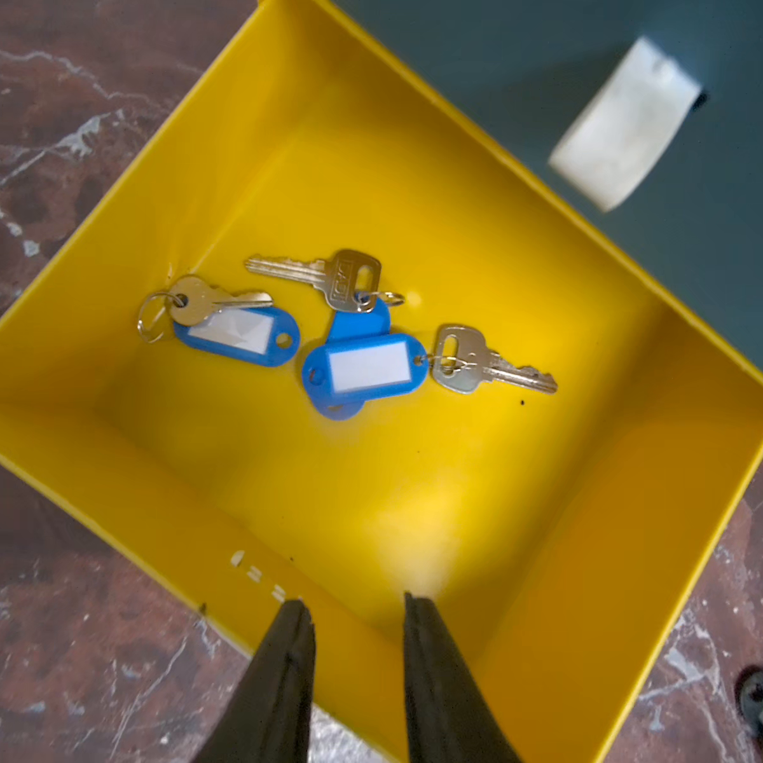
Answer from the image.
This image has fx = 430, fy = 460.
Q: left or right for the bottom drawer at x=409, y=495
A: Right
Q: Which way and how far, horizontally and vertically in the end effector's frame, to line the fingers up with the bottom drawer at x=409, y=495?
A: 21 mm right, 26 mm down
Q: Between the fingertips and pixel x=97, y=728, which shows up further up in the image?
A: The fingertips
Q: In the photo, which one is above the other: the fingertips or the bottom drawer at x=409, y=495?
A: The bottom drawer at x=409, y=495
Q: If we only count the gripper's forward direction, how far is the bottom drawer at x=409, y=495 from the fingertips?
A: 69 mm
